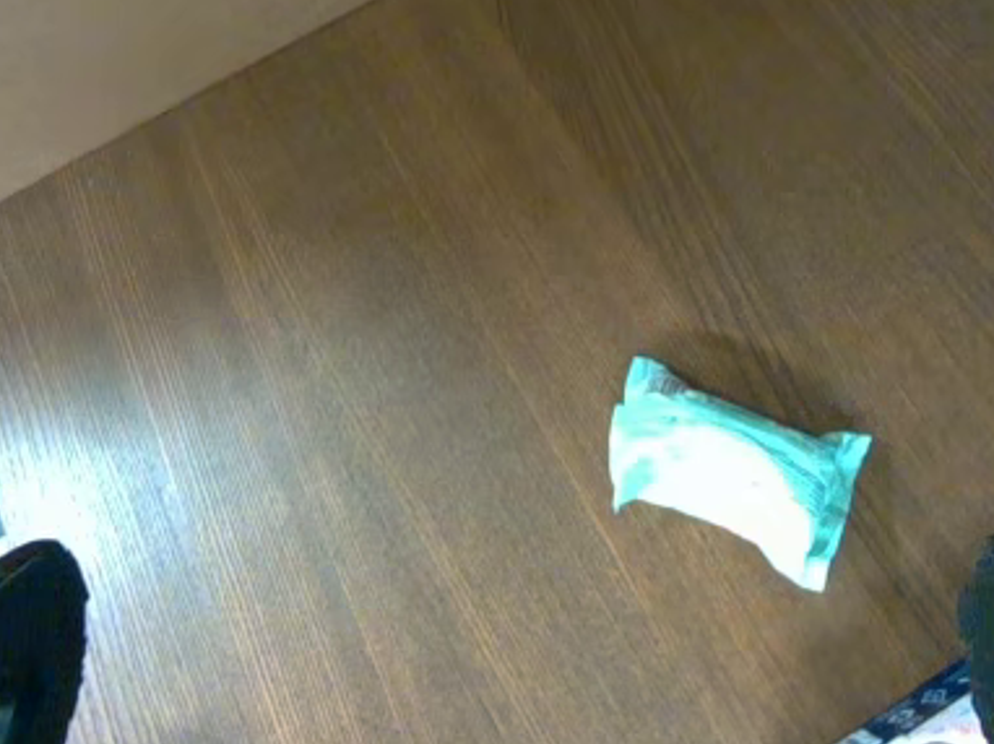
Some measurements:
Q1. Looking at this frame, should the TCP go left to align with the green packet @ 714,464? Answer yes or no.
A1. No.

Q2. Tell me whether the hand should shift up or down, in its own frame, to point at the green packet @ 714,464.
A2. down

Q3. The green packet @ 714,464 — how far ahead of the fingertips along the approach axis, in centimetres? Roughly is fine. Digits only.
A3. 24

